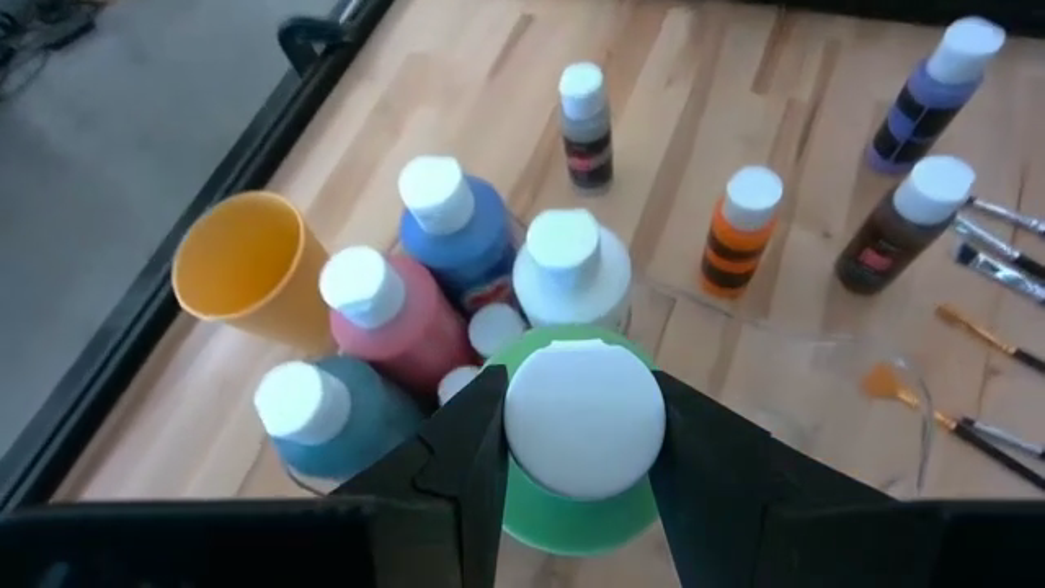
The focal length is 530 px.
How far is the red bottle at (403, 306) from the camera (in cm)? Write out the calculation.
Actual size ≈ 4.5 cm
Edges: (369, 361), (427, 270)
Apparent size = sqrt((427 - 369)^2 + (361 - 270)^2) = 108 px
Depth = focal length * actual size / apparent size = 530 * 4.5 / 108 = 22.1 cm
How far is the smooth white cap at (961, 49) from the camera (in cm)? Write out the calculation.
Actual size ≈ 2.6 cm
Edges: (943, 38), (986, 64)
Apparent size = sqrt((986 - 943)^2 + (64 - 38)^2) = 50 px
Depth = focal length * actual size / apparent size = 530 * 2.6 / 50 = 27.6 cm
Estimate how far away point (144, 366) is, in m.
0.405
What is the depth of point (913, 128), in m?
0.325
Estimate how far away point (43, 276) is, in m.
1.711
